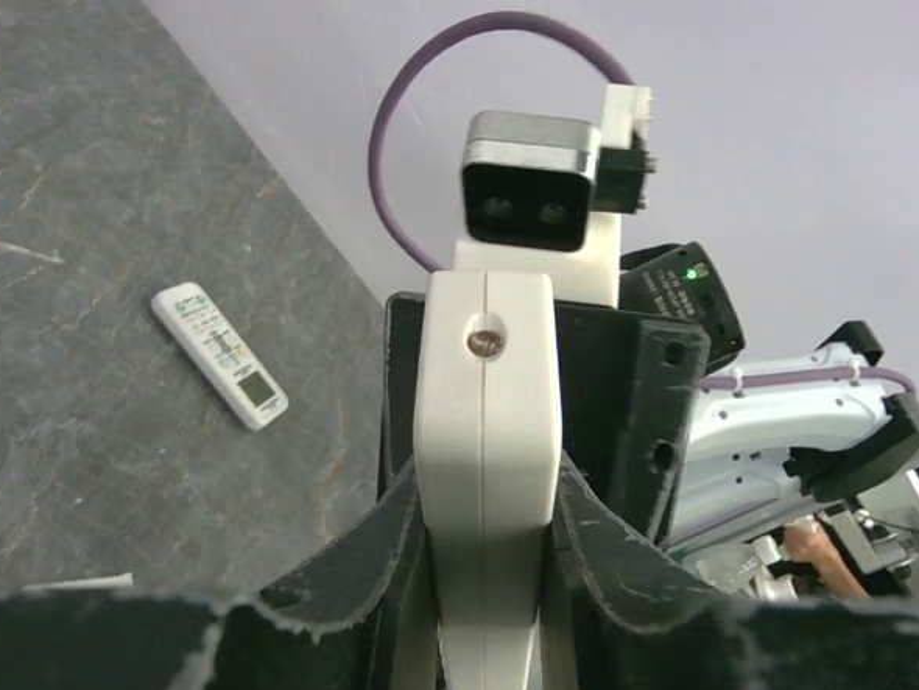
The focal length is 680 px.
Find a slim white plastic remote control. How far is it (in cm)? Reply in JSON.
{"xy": [197, 323], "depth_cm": 53.3}
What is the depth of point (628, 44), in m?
0.70
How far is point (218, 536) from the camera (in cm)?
47.7
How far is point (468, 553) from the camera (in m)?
0.11
